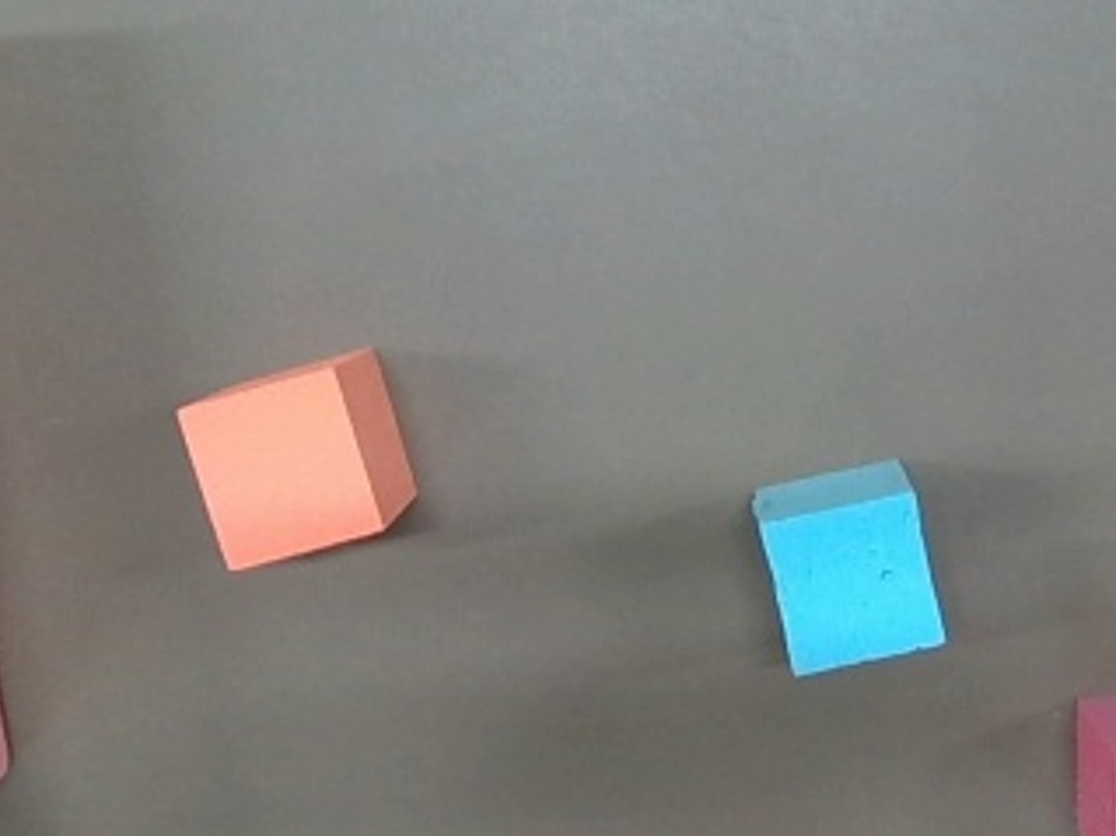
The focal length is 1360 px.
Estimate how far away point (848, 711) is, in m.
0.565
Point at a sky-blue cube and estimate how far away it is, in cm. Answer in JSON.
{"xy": [841, 533], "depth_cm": 48.9}
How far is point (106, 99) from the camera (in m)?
0.522
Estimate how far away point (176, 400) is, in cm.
54.1
